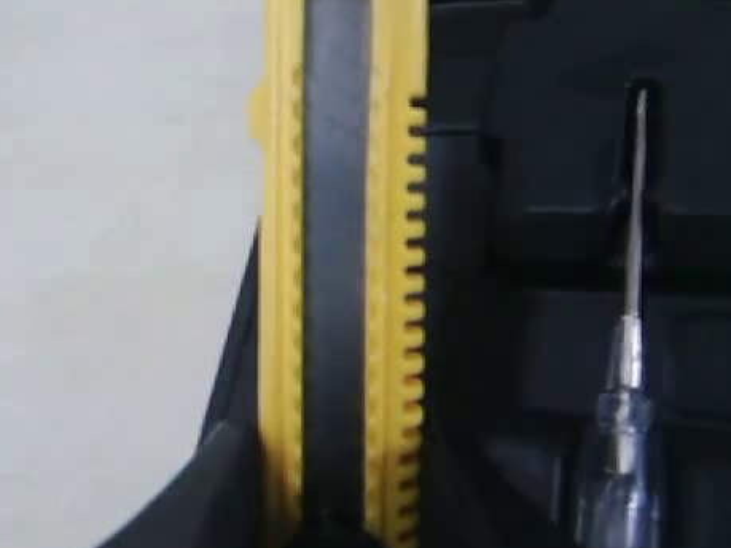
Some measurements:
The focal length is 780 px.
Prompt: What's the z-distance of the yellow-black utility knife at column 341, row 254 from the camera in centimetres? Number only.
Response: 11.1

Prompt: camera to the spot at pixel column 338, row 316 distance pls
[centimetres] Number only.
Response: 11.1

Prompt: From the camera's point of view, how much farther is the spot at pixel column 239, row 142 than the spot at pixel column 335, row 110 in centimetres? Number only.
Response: 12.8

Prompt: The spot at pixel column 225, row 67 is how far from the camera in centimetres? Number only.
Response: 25.5

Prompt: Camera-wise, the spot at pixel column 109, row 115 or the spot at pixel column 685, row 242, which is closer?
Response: spot at pixel column 685, row 242

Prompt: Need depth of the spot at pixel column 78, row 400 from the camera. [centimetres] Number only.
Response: 21.4

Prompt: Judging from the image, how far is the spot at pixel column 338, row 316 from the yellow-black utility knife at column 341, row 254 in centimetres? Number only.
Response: 0.9

